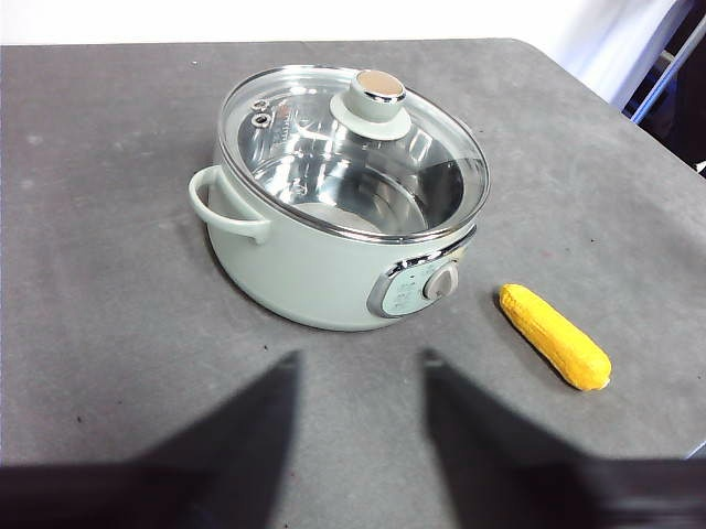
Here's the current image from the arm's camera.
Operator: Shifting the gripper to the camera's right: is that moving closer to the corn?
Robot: yes
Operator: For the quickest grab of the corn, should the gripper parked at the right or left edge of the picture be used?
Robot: right
